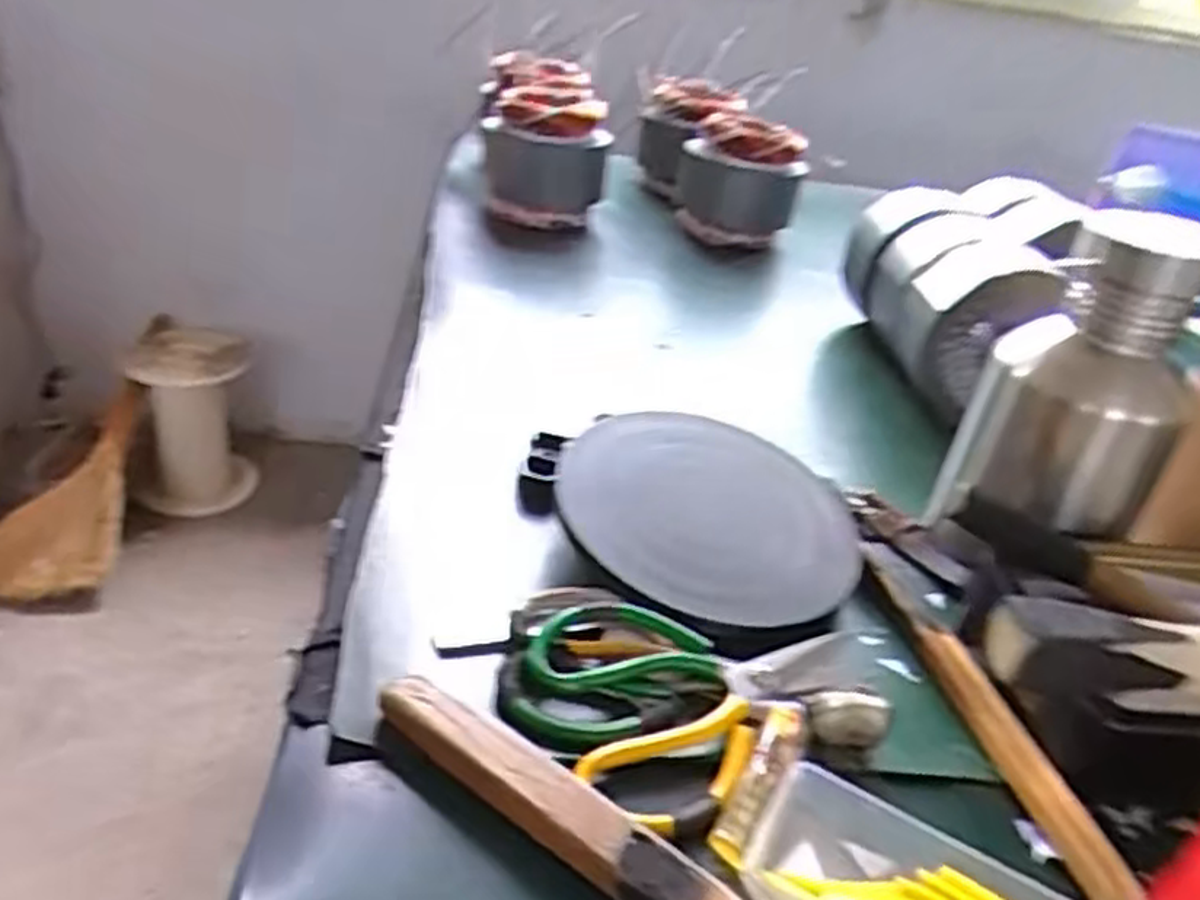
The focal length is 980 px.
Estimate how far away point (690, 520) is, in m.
0.616
